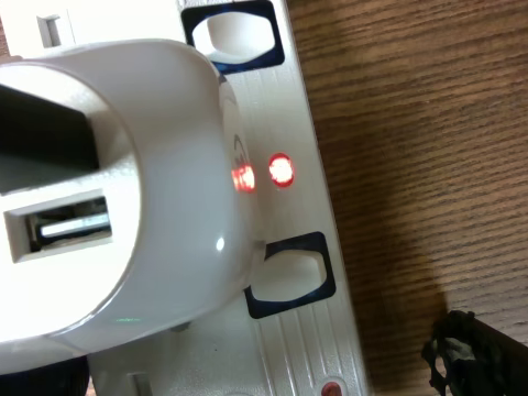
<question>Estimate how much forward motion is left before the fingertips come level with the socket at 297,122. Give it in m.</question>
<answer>0.009 meters</answer>
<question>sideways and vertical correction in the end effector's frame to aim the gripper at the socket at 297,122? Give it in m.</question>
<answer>0.006 meters to the right, 0.053 meters up</answer>
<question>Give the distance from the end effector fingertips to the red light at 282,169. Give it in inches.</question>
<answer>1.7 inches</answer>
